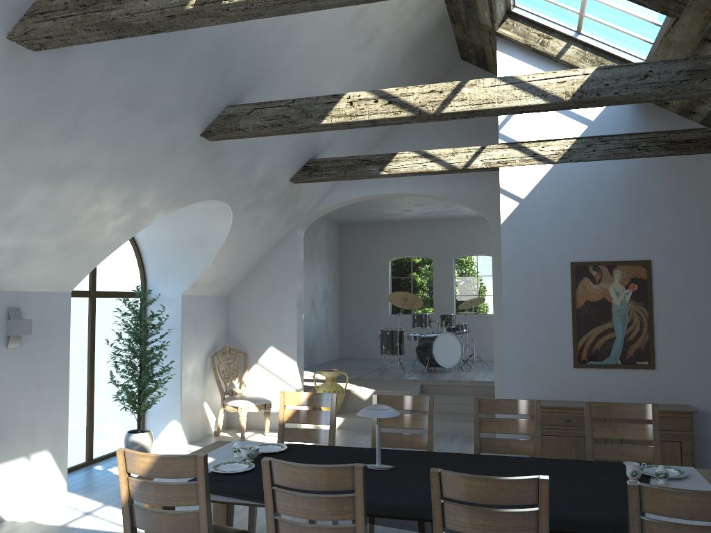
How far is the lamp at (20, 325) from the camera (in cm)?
497.0
